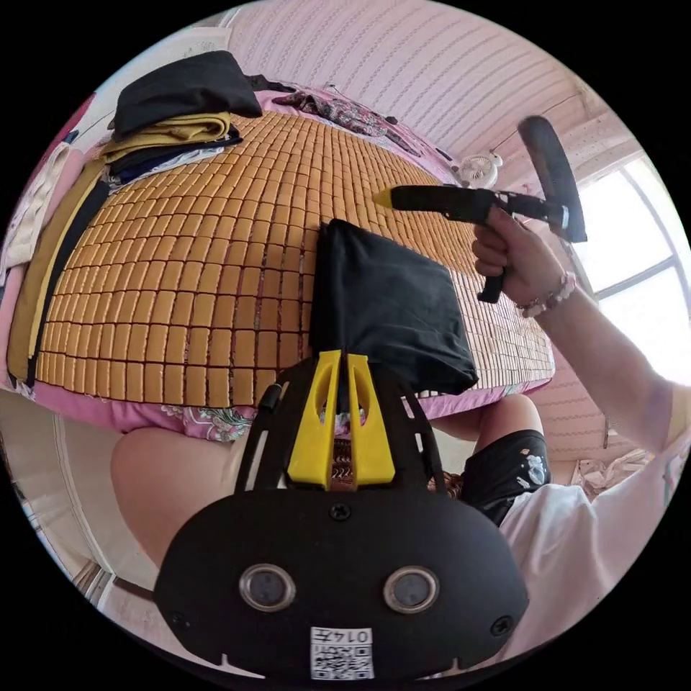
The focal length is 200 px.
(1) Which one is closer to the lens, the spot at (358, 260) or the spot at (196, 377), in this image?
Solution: The spot at (196, 377).
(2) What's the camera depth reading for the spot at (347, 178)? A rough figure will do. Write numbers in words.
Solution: Thirty-two centimetres.
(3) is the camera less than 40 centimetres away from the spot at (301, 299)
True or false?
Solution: True.
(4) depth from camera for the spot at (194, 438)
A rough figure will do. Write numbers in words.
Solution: Sixteen centimetres.
